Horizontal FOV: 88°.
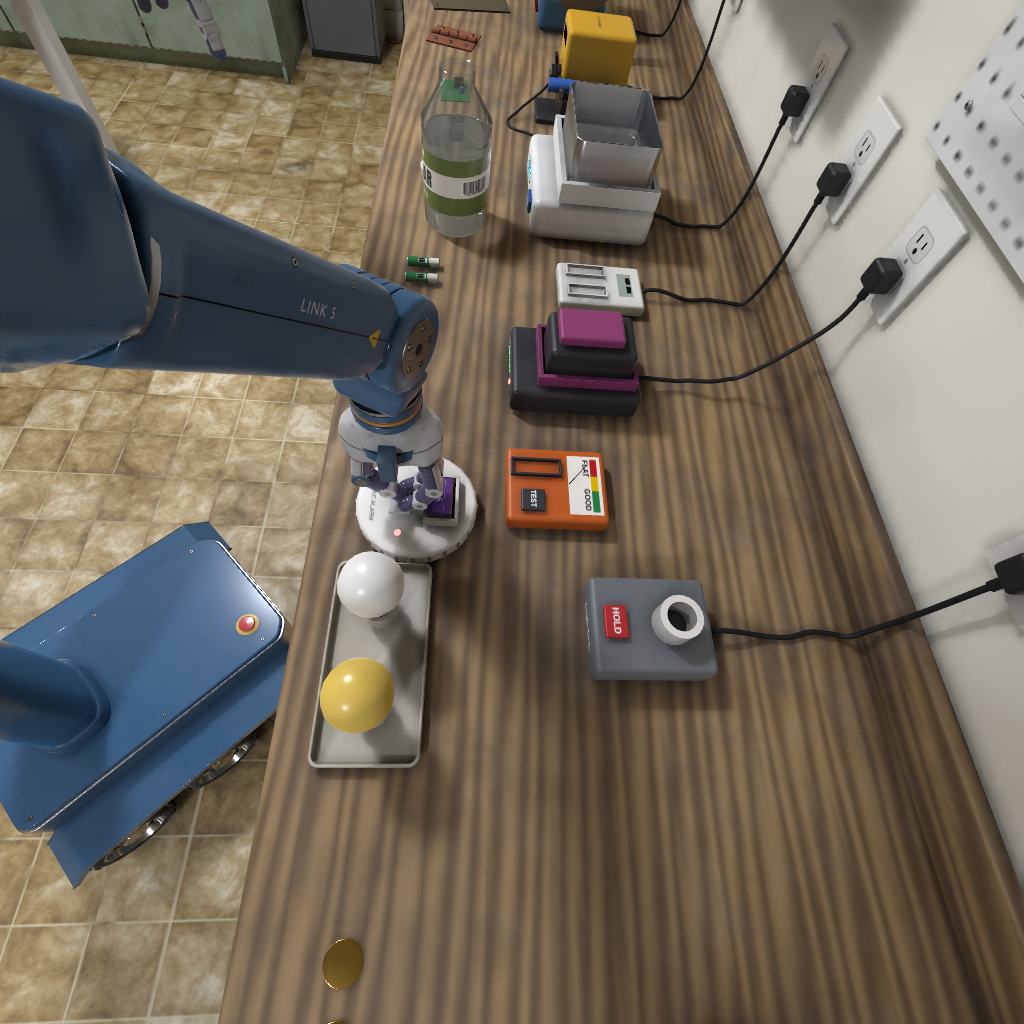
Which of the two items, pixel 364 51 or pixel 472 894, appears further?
pixel 364 51

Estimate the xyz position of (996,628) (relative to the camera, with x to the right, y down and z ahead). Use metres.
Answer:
(0.425, 0.102, 0.462)

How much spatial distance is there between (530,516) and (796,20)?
87.1 centimetres

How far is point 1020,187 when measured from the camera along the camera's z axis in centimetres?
43.6

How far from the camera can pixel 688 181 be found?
0.99 m

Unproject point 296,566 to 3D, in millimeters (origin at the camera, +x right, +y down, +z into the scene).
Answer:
(-612, 155, 1496)

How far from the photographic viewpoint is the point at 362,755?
48.7 cm

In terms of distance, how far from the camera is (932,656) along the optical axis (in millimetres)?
519

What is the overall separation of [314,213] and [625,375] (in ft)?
6.96

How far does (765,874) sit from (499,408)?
22.43 inches

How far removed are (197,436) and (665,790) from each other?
5.568ft

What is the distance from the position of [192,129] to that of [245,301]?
3.05 metres

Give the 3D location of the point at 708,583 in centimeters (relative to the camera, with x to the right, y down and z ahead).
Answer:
(22.7, 8.2, 60.8)

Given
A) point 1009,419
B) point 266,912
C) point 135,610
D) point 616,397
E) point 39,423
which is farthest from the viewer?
point 39,423

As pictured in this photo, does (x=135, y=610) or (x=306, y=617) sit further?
(x=135, y=610)

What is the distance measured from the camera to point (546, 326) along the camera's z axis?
2.218 ft

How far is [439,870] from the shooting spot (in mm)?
455

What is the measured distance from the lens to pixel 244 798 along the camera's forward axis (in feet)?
4.02

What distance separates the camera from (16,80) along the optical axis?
7.978 feet

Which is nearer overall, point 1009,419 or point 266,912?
point 266,912

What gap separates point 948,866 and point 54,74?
292.5 cm

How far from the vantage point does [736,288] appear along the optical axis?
859 millimetres

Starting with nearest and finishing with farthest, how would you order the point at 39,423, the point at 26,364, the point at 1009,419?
the point at 26,364 → the point at 1009,419 → the point at 39,423
